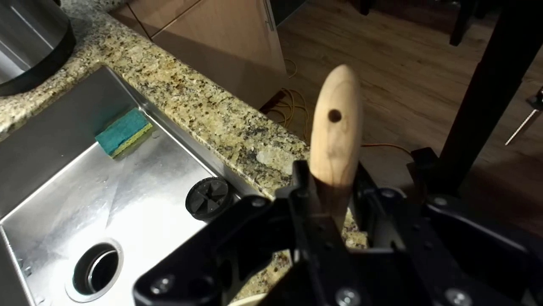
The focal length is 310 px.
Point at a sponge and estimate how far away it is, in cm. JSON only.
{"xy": [124, 131], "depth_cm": 69.4}
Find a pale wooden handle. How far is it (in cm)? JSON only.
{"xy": [337, 136], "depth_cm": 13.7}
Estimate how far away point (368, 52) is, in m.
1.606
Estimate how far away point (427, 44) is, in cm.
154.6
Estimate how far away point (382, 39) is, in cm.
163.4
